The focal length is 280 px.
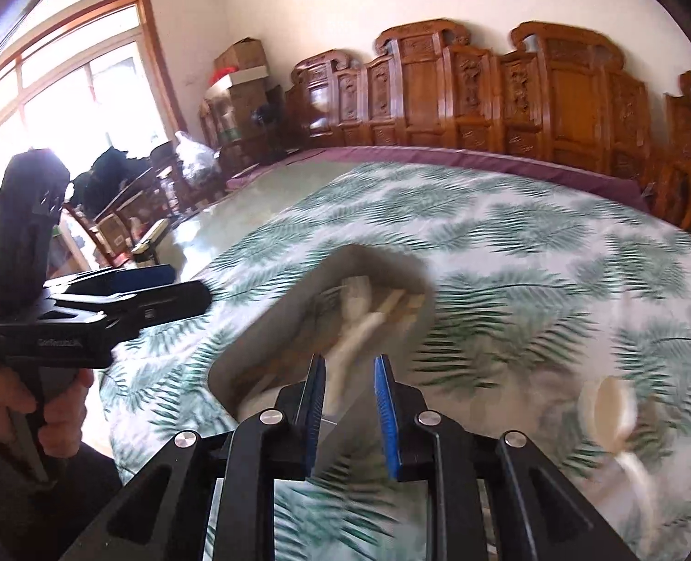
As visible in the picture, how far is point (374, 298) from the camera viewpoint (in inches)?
11.89

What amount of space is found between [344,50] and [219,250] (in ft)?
4.88

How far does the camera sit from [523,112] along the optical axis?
2.735 feet

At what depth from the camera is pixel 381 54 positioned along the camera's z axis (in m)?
1.11

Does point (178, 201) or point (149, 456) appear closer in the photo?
point (149, 456)

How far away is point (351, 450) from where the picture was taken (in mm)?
184

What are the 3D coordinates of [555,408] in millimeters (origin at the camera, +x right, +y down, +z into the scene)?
(166, 98, 161)

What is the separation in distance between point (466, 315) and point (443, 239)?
0.475ft

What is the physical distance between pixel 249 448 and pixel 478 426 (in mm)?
180

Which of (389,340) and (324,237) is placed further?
(324,237)

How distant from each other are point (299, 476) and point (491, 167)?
105.6 cm

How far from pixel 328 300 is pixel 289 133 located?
1887 millimetres

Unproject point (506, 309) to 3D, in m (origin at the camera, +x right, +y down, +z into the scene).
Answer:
(0.162, 0.028, 0.251)

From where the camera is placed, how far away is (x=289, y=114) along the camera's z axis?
172.6 cm

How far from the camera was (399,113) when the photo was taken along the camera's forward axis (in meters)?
1.23

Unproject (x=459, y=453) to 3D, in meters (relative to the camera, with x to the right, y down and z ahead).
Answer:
(0.029, 0.044, 0.058)

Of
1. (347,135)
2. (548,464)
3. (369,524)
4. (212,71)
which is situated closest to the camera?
(548,464)

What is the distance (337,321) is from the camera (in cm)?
29.3

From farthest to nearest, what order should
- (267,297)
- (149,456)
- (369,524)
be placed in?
1. (267,297)
2. (149,456)
3. (369,524)

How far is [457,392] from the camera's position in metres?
0.20

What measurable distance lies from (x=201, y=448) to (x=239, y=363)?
18.3cm

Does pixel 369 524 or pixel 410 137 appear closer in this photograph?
pixel 369 524

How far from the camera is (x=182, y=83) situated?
1.51 m
